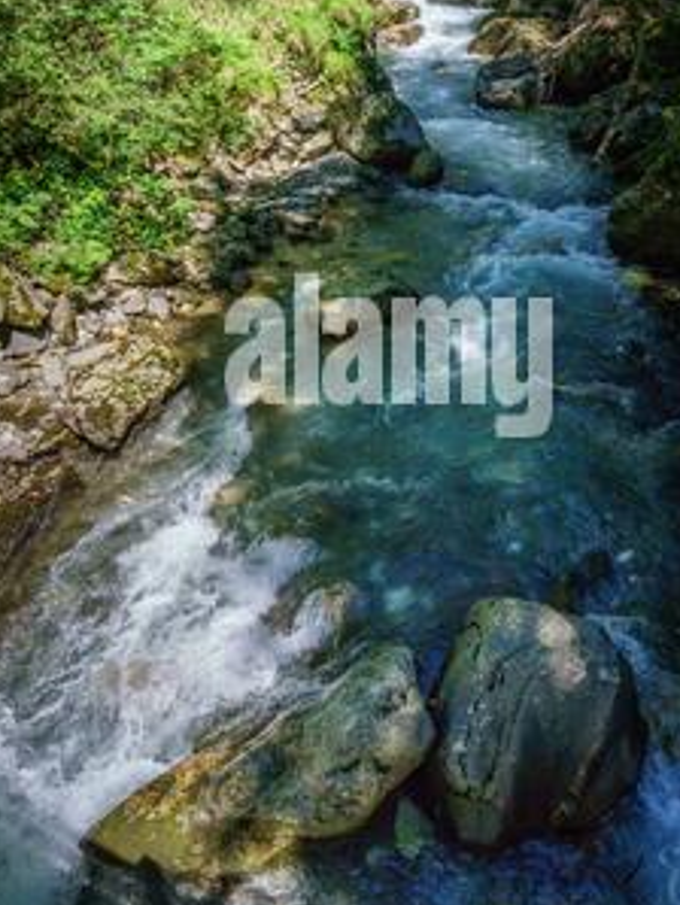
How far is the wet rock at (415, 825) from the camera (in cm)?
415.6
